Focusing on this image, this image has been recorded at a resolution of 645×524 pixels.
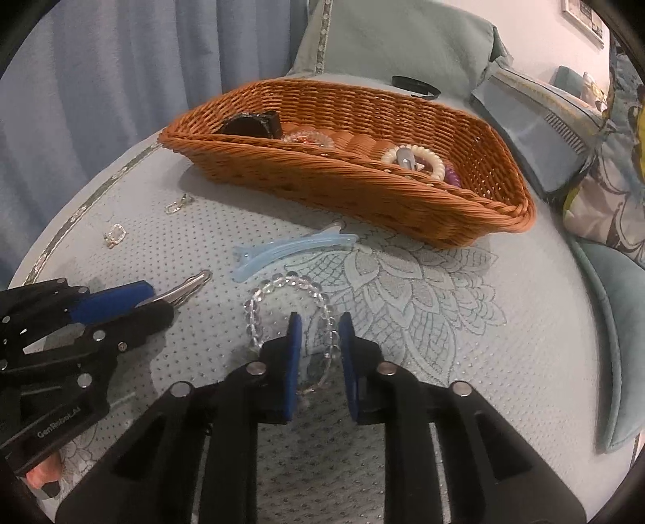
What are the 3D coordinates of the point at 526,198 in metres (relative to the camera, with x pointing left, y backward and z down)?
(-0.122, -0.106, -0.037)

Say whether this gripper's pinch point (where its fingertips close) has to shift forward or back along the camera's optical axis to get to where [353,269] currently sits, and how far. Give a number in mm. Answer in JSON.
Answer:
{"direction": "forward", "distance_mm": 22}

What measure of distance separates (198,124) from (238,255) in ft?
0.482

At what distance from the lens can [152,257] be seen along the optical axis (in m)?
0.153

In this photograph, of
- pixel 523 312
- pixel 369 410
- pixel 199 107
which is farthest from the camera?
pixel 199 107

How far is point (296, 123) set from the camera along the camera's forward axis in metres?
0.273

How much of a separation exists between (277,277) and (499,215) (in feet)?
0.420

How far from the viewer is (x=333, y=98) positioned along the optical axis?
0.244 meters

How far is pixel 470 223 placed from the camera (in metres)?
0.116

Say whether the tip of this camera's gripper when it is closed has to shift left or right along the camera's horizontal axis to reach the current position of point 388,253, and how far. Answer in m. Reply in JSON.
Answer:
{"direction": "right", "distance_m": 0.043}

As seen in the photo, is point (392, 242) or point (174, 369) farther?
point (392, 242)

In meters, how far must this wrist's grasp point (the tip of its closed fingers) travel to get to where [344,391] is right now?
0.036

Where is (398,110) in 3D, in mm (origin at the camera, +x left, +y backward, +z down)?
(-85, -227, -166)

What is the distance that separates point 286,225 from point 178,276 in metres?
0.083

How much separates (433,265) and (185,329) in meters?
0.161

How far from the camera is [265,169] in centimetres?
15.8

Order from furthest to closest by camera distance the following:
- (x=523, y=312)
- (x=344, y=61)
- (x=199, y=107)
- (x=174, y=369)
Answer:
(x=344, y=61) → (x=199, y=107) → (x=523, y=312) → (x=174, y=369)

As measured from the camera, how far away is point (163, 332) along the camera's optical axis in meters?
0.119

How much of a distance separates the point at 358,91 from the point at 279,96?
0.335ft

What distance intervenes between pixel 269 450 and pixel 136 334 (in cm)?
8.4

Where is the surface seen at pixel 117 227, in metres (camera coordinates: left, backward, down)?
(0.192, -0.174, -0.032)

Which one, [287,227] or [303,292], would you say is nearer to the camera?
[303,292]

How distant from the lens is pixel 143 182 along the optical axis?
22.1 cm

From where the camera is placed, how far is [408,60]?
0.673m

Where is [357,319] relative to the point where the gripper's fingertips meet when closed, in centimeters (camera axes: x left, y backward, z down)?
(-1.9, -0.1, -0.5)

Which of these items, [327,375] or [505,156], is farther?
[505,156]

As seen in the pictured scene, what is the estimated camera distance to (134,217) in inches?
7.16
